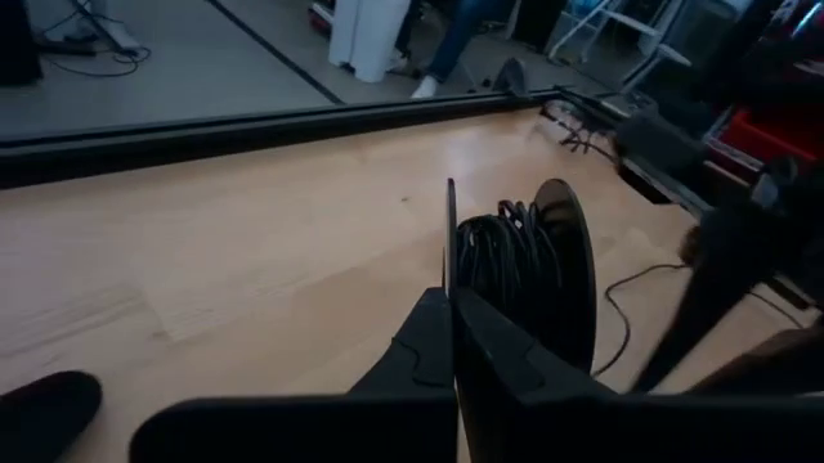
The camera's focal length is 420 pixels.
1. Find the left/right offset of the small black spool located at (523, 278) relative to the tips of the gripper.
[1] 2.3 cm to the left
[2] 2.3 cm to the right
[2] 2.3 cm to the right
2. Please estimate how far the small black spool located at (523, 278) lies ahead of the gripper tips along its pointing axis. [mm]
18 mm
